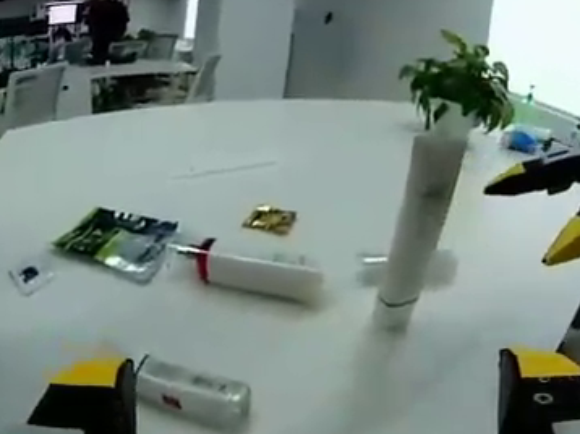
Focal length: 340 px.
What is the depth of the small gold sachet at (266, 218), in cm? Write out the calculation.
True span ≈ 6.0 cm
Opposite edges: (250, 215), (291, 224)
Apparent span = √((291 - 250)² + (224 - 215)²) = 42 px
Depth = focal length × true span / apparent span = 340 × 6.0 / 42 = 48.6 cm
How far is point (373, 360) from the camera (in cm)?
28.0
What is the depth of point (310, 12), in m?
3.65
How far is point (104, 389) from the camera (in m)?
0.07
